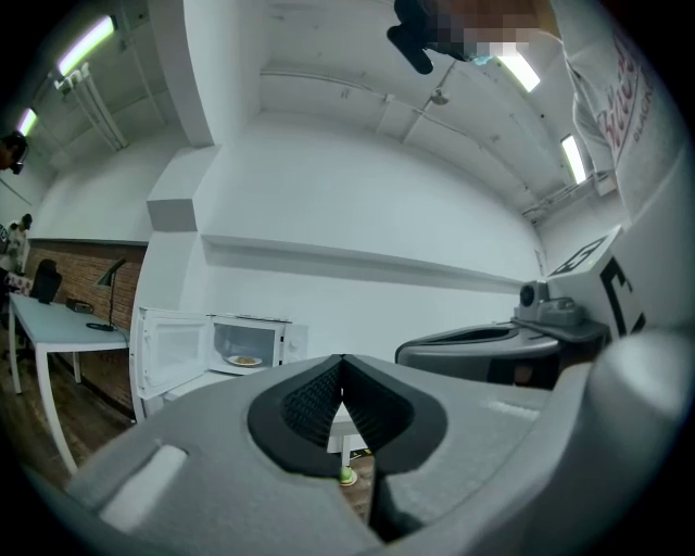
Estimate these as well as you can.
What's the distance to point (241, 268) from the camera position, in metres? approx. 0.988m
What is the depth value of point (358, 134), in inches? approx. 56.3in
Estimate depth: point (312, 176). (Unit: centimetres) approx. 112.3cm
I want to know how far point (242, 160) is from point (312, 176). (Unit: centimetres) approx. 60.1cm
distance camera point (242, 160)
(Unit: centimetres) approx. 101.6cm
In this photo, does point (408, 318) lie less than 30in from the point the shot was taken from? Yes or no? no
